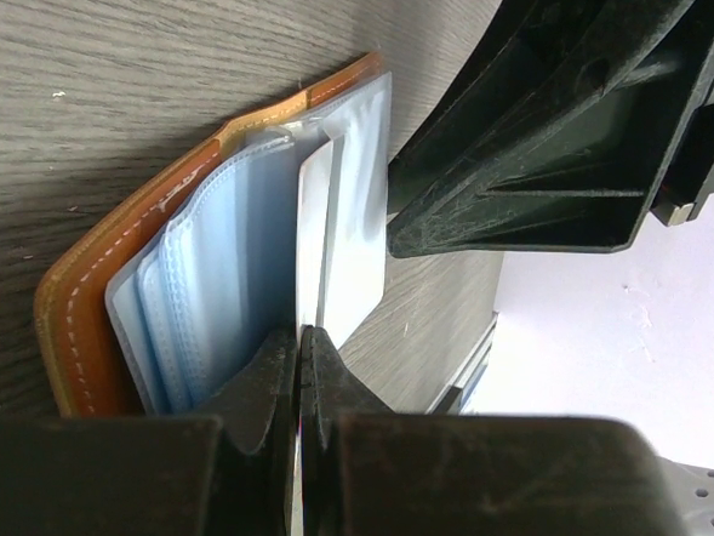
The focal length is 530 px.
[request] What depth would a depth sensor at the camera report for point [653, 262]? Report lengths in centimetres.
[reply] It's about 59.3cm away.
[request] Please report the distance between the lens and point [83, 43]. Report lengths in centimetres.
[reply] Approximately 8.3cm.
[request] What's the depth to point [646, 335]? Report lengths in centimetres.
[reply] That's 61.3cm.
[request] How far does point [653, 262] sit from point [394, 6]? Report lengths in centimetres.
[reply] About 50.7cm.
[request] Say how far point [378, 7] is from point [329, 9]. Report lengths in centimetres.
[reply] The distance is about 3.7cm.
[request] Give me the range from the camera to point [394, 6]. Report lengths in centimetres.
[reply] 19.7cm, roughly.
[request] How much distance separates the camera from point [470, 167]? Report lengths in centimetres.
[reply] Roughly 16.5cm.
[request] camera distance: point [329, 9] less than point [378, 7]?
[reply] yes
